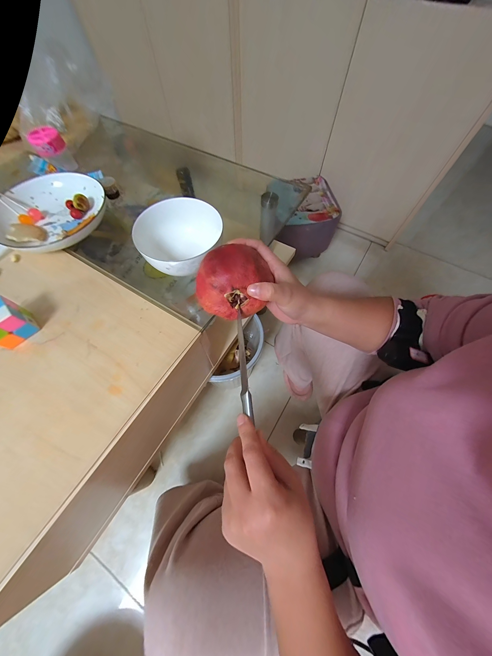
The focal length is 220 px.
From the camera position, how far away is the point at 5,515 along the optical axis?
10.36 inches

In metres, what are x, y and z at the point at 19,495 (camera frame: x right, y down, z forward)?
(-0.276, 0.204, 0.272)

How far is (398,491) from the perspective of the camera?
20.3cm

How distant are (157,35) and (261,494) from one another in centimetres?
156.6

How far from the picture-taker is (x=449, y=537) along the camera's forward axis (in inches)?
6.43

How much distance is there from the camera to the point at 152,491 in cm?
67.2

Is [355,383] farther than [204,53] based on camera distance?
No

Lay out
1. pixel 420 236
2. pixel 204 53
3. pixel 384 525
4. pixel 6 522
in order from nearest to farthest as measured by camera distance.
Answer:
pixel 384 525 < pixel 6 522 < pixel 204 53 < pixel 420 236

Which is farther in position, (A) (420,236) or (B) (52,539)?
(A) (420,236)

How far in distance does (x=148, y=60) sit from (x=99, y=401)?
151.7 cm

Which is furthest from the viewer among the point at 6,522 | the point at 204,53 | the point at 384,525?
the point at 204,53

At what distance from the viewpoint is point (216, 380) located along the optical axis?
55.5cm

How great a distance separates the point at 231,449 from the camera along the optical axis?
0.226 m

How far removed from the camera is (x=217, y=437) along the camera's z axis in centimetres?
73.5

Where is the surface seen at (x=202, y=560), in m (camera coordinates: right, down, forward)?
(-0.057, 0.305, 0.293)

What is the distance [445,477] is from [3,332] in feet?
1.796

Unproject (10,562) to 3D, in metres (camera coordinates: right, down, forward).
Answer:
(-0.255, 0.255, 0.243)

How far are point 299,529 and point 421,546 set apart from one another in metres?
0.093

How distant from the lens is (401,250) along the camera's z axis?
1.080 meters

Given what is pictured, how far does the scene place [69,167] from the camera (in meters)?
0.555

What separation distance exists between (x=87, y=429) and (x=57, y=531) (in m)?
0.526

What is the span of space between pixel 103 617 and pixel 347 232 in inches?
63.87
